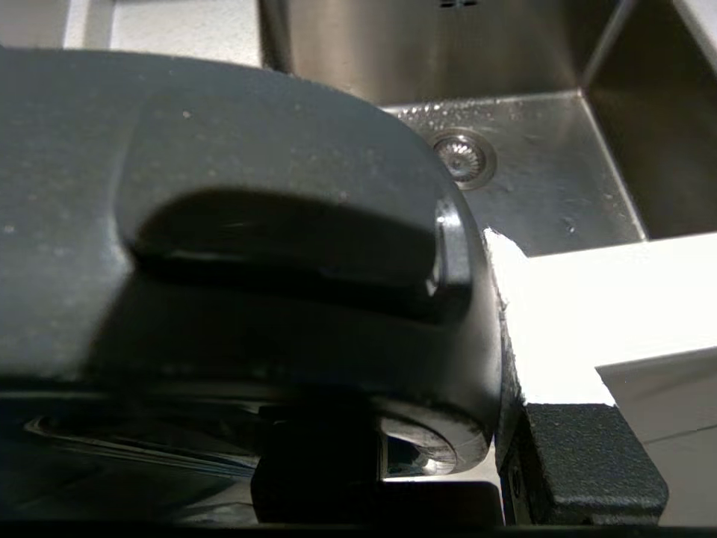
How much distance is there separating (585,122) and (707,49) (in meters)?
0.229

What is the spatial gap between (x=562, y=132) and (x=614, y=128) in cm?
7.5

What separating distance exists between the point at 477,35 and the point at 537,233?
0.289 metres

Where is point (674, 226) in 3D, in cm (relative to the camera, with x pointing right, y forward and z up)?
(41.9, 61.3, 5.6)

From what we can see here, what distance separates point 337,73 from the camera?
0.687m

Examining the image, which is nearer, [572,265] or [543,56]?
[572,265]

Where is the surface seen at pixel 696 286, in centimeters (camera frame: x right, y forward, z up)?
(28.4, 38.6, -1.5)

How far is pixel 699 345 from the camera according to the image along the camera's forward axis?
1.193ft

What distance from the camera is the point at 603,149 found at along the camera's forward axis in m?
0.729

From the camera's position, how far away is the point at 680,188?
1.952 feet

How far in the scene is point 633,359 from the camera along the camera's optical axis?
0.360 metres

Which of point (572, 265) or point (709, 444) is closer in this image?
point (572, 265)

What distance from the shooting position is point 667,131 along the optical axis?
60.2 centimetres

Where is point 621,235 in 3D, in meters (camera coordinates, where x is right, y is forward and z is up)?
(0.381, 0.675, 0.049)

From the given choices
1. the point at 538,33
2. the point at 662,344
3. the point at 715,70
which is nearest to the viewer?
the point at 662,344

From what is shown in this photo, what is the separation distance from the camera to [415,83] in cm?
72.3

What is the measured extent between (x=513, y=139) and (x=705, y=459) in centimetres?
54.1

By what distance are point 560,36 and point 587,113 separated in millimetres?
142

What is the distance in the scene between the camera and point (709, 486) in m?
0.639

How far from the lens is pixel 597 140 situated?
73.7 centimetres

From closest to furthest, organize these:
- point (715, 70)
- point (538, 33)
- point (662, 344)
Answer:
point (662, 344) → point (715, 70) → point (538, 33)

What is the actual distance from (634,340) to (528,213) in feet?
1.177
